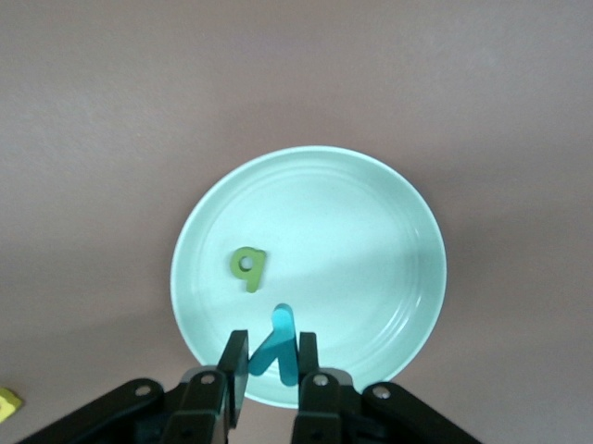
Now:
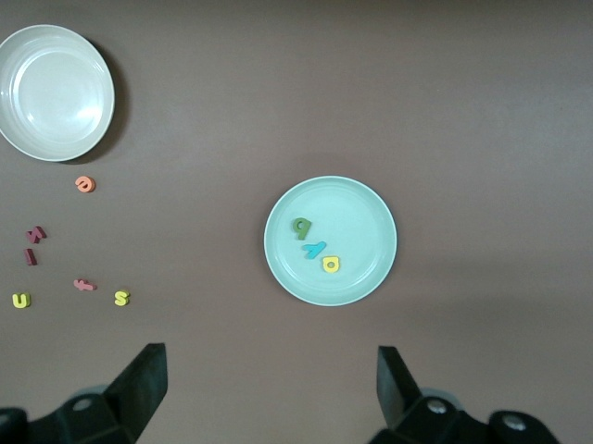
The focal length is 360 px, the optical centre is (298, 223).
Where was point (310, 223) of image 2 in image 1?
[265, 254]
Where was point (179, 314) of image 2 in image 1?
out of view
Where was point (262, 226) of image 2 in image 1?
[169, 279]
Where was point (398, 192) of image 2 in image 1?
[427, 155]
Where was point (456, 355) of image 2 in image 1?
[565, 416]
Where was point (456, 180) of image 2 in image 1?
[531, 109]
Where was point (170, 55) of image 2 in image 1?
out of view
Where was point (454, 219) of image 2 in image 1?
[536, 186]
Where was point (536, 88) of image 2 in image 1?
out of view
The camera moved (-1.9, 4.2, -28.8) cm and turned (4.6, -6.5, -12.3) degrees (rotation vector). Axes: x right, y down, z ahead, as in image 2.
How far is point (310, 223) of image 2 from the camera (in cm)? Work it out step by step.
Match in image 1: (265, 254)
Lens distortion: small
Corrected for the turn = (265, 254) rotated by (-4.6, 6.5, 12.3) degrees = (297, 280)
Parallax in y = 280 - 223 = 57 px
Pixels from centre = 280 - 223 = 57 px
Depth = (focal length · move down - pixels from centre · move ahead) / parallax = (360 · 4.2 - 57 · (-28.8)) / 57 = (1512 - (-1641.6)) / 57 = 3153.6 / 57 = 55.3 cm
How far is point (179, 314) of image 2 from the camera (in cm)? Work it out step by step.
Match in image 1: out of view, so can't triangulate
Depth by eye ≈ 59.3 cm
